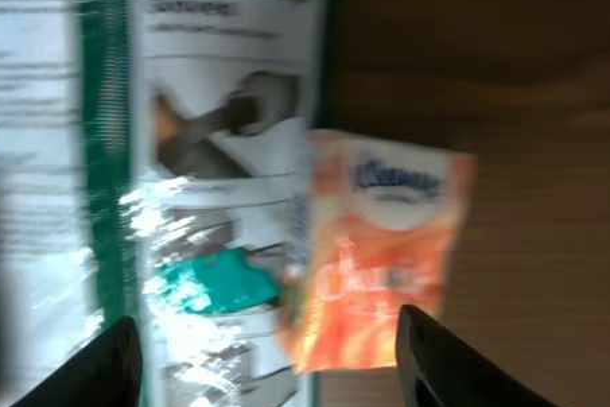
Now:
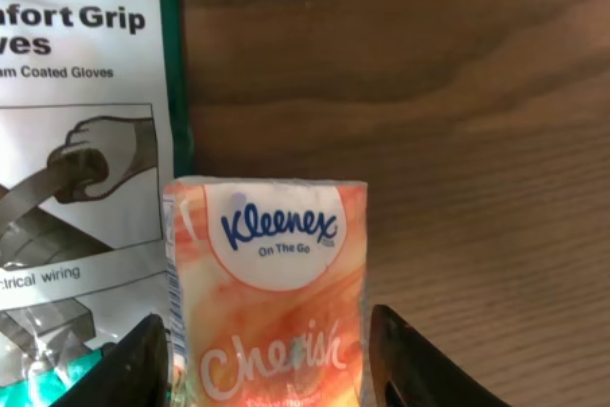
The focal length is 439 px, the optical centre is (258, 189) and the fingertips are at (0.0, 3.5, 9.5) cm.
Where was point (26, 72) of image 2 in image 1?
[214, 30]
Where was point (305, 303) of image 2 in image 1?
[404, 243]
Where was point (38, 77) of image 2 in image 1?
[222, 35]
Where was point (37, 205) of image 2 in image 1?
[208, 135]
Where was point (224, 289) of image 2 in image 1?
[344, 221]
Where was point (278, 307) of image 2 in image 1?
[383, 242]
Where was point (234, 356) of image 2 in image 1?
[345, 272]
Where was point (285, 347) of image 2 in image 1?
[382, 274]
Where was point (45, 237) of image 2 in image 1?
[214, 159]
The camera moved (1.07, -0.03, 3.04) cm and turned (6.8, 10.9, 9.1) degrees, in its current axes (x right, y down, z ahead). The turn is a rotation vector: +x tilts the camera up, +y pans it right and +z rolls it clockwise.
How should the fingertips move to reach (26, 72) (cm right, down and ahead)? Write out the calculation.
In image 1: (214, 30)
Lens distortion: small
With the camera's turn undone = (214, 30) rotated by (-6.8, -10.9, -9.1) degrees = (109, 97)
Disparity in x = 109 - 26 = 83 px
Pixels from centre = 109 - 258 = -149 px
Depth = (focal length * move right - pixels from centre * move ahead) / disparity = (439 * 1.07 - (-149) * 3.04) / 83 = (469.73 - (-452.96)) / 83 = 922.69 / 83 = 11.1 cm
Right of the camera = (x - centre x) * depth / focal length = (26 - 258) * 11.1 / 439 = -5.9 cm
Down from the camera = (y - centre y) * depth / focal length = (72 - 189) * 11.1 / 439 = -3.0 cm
Offset = (right, down, depth) - fingertips = (-5.9, -3.0, 11.1) - (0.0, 3.5, 9.5) = (-5.9, -6.5, 1.6) cm
Between the fingers? no
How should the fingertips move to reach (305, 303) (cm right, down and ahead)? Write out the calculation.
In image 1: (404, 243)
Lens distortion: small
With the camera's turn undone = (404, 243) rotated by (-6.8, -10.9, -9.1) degrees = (328, 276)
Disparity in y = 276 - 303 = -27 px
Pixels from centre = 276 - 189 = 87 px
Depth = (focal length * move down - pixels from centre * move ahead) / disparity = (439 * (-0.03) - 87 * 3.04) / (-27) = (-13.17 - 264.48) / (-27) = -277.65 / (-27) = 10.3 cm
Right of the camera = (x - centre x) * depth / focal length = (305 - 258) * 10.3 / 439 = 1.1 cm
Down from the camera = (y - centre y) * depth / focal length = (303 - 189) * 10.3 / 439 = 2.7 cm
Offset = (right, down, depth) - fingertips = (1.1, 2.7, 10.3) - (0.0, 3.5, 9.5) = (1.1, -0.8, 0.8) cm
Between the fingers? maybe
